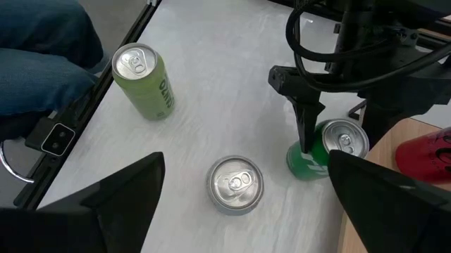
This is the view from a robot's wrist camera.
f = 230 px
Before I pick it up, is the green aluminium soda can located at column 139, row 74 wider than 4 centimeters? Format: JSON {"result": true}
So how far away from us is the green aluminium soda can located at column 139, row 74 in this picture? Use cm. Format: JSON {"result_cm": 27.6}
